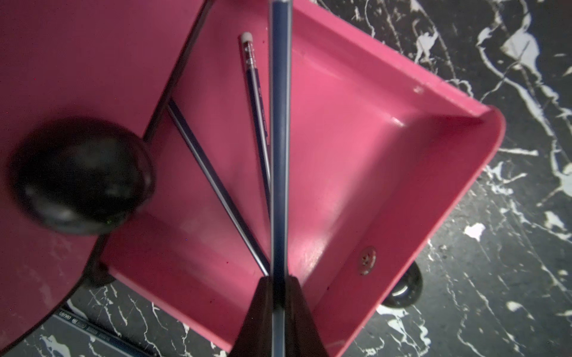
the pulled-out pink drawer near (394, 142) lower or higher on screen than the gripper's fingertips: higher
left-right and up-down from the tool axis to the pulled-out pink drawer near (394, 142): 2.6 inches right / 2.0 inches up
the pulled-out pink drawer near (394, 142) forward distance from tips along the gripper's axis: 1.9 inches
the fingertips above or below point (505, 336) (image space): above
